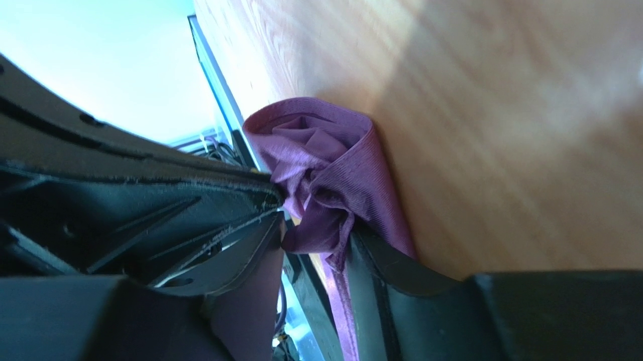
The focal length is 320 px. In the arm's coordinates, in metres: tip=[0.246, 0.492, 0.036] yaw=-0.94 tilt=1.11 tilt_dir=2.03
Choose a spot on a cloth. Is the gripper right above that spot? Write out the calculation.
Cloth: pixel (313, 139)
Where the gripper would land: (315, 216)
Error right in the picture ~ -0.008 m
Error up in the picture ~ 0.037 m
Picture right, in the arm's axes = (cos(yaw), sin(yaw)) = (cos(-0.94), sin(-0.94)) = (0.590, -0.808)
Picture up, in the arm's axes = (-sin(yaw), cos(yaw)) = (0.808, 0.590)
Move = error right * picture right + error up * picture up = -0.008 * (0.590, -0.808) + 0.037 * (0.808, 0.590) = (0.025, 0.028) m
Target = tip + move = (0.246, 0.492) + (0.025, 0.028) = (0.271, 0.520) m
Length of the move = sqrt(0.025**2 + 0.028**2) = 0.038 m
Lined up (within 0.02 m)? 0.038 >= 0.02, so no
